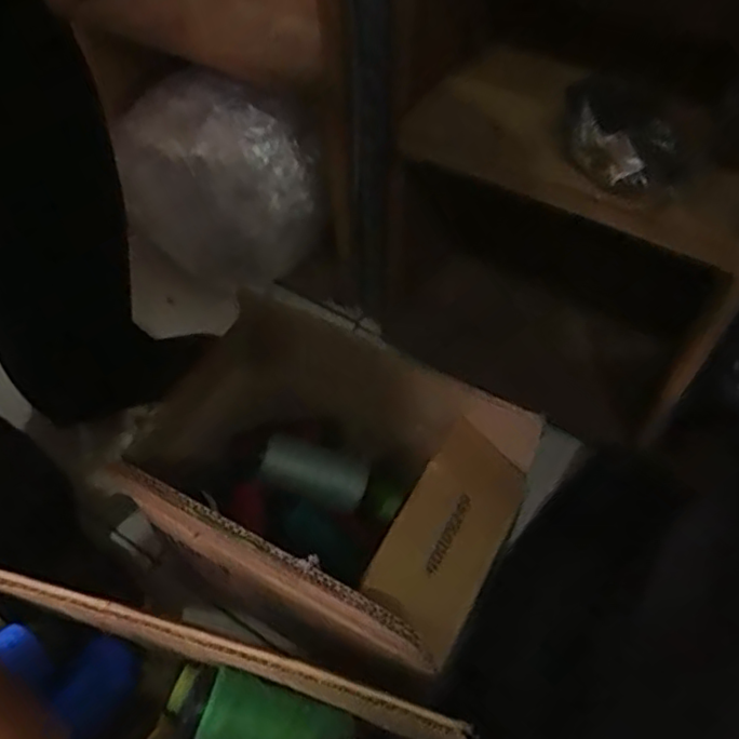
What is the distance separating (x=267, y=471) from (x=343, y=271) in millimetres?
330

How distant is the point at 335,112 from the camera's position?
69.5cm

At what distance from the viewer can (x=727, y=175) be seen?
21.34 inches

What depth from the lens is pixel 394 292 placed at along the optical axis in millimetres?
870

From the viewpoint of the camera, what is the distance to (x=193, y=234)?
0.834 metres

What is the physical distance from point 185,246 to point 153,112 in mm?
158

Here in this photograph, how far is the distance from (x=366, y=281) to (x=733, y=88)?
17.98 inches

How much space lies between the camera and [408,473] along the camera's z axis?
70.2cm

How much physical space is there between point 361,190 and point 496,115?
0.590ft

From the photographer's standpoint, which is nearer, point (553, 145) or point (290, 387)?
point (553, 145)

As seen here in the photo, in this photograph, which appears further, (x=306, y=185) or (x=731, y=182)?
(x=306, y=185)

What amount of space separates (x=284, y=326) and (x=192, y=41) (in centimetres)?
40.2

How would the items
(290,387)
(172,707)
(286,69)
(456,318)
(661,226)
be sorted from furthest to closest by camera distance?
(456,318), (286,69), (290,387), (661,226), (172,707)

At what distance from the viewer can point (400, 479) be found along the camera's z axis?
710mm

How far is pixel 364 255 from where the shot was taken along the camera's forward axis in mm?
834

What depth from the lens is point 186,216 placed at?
2.715ft

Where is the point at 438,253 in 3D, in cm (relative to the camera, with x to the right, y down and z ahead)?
(9.9, -16.7, 98.5)

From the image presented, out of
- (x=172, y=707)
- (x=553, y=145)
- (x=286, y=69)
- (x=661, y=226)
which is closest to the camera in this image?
(x=172, y=707)

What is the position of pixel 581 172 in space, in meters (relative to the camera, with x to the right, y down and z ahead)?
(0.175, -0.162, 0.563)

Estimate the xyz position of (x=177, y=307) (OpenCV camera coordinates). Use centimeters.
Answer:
(-25.9, -8.4, 92.3)

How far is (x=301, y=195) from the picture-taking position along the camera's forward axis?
813 millimetres

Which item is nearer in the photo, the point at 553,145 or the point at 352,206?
the point at 553,145

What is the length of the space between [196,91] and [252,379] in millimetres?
370
